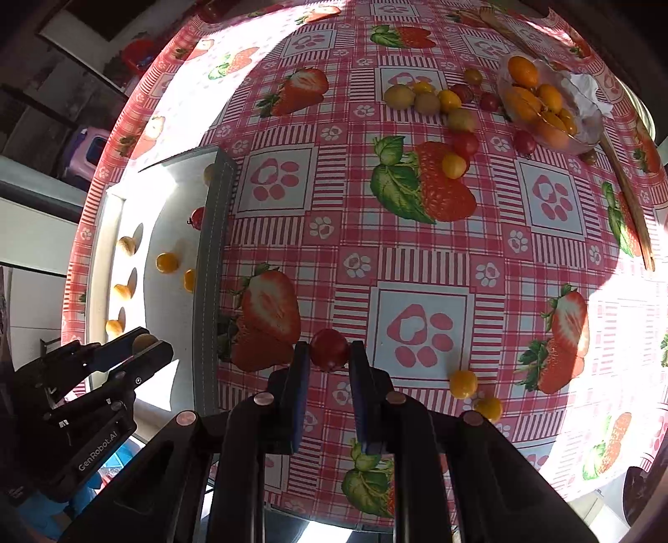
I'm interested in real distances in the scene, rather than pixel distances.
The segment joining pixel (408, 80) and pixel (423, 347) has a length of 26.0 cm.
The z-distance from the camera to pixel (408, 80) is 19.6 cm.
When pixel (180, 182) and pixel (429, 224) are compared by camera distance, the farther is pixel (180, 182).
